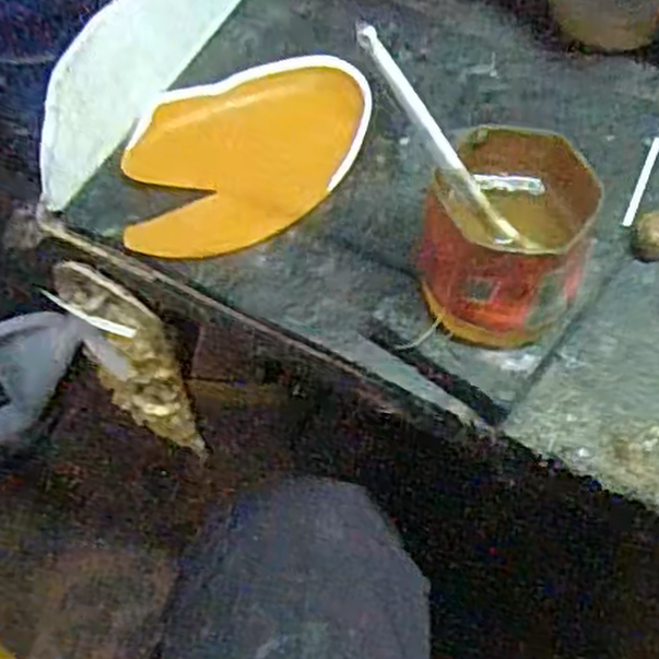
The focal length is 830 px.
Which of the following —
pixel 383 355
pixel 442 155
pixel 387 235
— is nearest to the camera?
pixel 442 155

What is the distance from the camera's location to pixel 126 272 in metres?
0.53

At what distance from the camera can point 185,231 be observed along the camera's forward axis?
1.583 feet

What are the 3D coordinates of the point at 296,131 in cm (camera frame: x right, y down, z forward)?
(-1.7, -11.4, 50.5)

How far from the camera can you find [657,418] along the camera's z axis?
16.30 inches

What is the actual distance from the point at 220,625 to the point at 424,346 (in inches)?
8.09

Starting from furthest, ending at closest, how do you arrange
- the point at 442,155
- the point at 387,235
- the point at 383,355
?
the point at 387,235 → the point at 383,355 → the point at 442,155

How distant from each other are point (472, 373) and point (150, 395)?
281 mm

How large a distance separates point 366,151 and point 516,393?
17.9 centimetres

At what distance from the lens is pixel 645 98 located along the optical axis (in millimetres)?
521

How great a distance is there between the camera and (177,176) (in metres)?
0.50

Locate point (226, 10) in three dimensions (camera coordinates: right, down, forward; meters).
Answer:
(-0.063, -0.205, 0.579)

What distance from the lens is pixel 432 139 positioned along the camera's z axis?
0.38 m

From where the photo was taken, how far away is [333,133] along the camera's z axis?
506mm

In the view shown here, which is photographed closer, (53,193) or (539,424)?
(539,424)

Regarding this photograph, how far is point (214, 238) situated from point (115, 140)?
9.4 cm

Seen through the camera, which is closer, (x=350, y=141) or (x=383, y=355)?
(x=383, y=355)

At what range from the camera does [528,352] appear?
1.392 feet

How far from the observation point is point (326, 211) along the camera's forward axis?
496mm

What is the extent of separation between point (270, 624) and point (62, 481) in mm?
707

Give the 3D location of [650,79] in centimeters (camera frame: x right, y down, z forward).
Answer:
(20.8, -16.2, 53.3)

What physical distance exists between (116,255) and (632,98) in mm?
329
